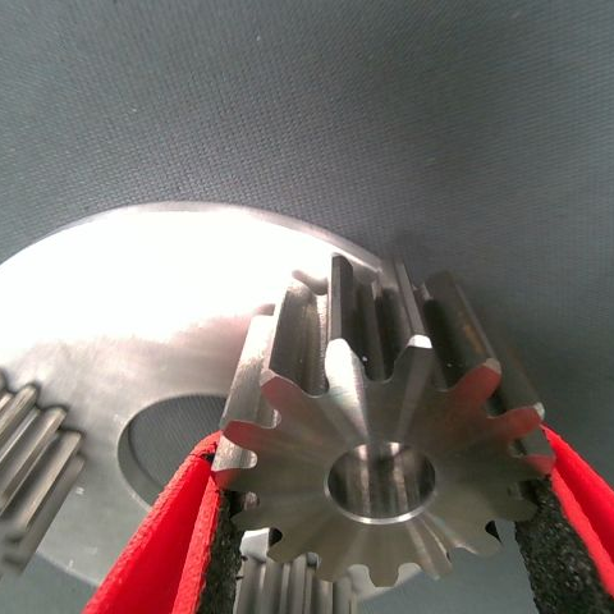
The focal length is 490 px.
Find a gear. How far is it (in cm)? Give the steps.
Pixel: (371, 438)
Edges: (243, 528), (490, 347)
Span in the image = sqrt((490 - 243)**2 + (528 - 347)**2) = 306 px
True span ~ 4.7 cm
Distance from the camera = focal length * true span / span in the image = 490 * 4.7 / 306 = 7.5 cm
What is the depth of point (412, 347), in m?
0.064
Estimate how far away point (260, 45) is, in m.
0.086
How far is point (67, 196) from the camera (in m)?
0.099
